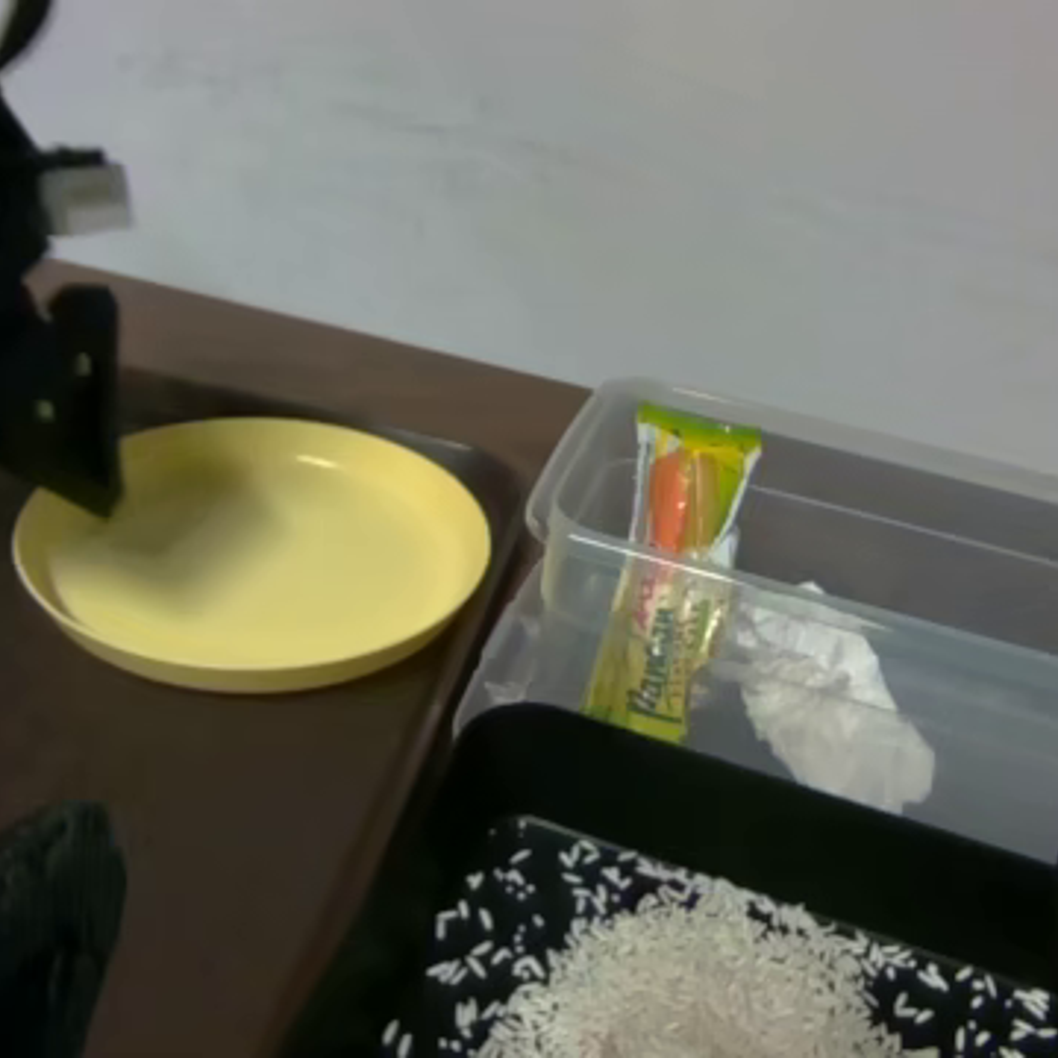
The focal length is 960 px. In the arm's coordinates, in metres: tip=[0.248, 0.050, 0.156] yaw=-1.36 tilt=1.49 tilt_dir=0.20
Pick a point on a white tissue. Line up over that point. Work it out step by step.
White tissue: at (836, 733)
Where the gripper would land: below the picture
Gap right in the picture ≈ 0.108 m
Gap up in the picture ≈ 0.186 m
Picture right, in the arm's axes = (cos(yaw), sin(yaw)) = (cos(-1.36), sin(-1.36)) = (0.209, -0.978)
Picture up, in the arm's axes = (-sin(yaw), cos(yaw)) = (0.978, 0.209)
Move = gap right × picture right + gap up × picture up = 0.108 × (0.209, -0.978) + 0.186 × (0.978, 0.209) = (0.204, -0.067) m
New position = tip + move = (0.248, 0.050) + (0.204, -0.067) = (0.452, -0.017) m
Distance to move = √(0.204² + (-0.067)²) = 0.215 m
Lined up already (within 0.02 m)? 0.215 ≥ 0.02, so no
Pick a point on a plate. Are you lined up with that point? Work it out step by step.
Plate: at (280, 562)
Where the gripper would land: below the picture
Gap right in the picture ≈ -0.105 m
Gap up in the picture ≈ 0.274 m
Picture right, in the arm's axes = (cos(yaw), sin(yaw)) = (cos(-1.36), sin(-1.36)) = (0.209, -0.978)
Picture up, in the arm's axes = (-sin(yaw), cos(yaw)) = (0.978, 0.209)
Move = gap right × picture right + gap up × picture up = -0.105 × (0.209, -0.978) + 0.274 × (0.978, 0.209) = (0.246, 0.160) m
New position = tip + move = (0.248, 0.050) + (0.246, 0.160) = (0.494, 0.210) m
Distance to move = √(0.246² + 0.160²) = 0.293 m
Lined up (within 0.02 m)? 0.293 ≥ 0.02, so no
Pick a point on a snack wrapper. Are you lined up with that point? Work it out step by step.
Snack wrapper: at (700, 454)
Where the gripper would land: below the picture
Gap right in the picture ≈ 0.055 m
Gap up in the picture ≈ 0.253 m
Picture right, in the arm's axes = (cos(yaw), sin(yaw)) = (cos(-1.36), sin(-1.36)) = (0.209, -0.978)
Picture up, in the arm's axes = (-sin(yaw), cos(yaw)) = (0.978, 0.209)
Move = gap right × picture right + gap up × picture up = 0.055 × (0.209, -0.978) + 0.253 × (0.978, 0.209) = (0.259, -0.001) m
New position = tip + move = (0.248, 0.050) + (0.259, -0.001) = (0.507, 0.049) m
Distance to move = √(0.259² + (-0.001)²) = 0.259 m
Lined up (within 0.02 m)? 0.259 ≥ 0.02, so no
